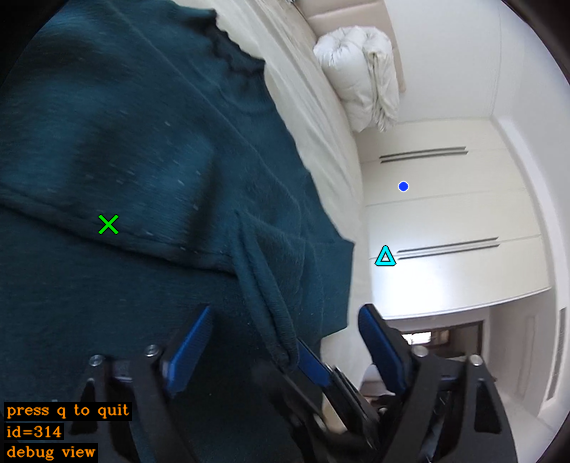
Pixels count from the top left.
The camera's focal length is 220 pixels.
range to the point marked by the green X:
7.4 cm
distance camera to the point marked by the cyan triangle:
176.5 cm
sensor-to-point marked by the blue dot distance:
183.8 cm
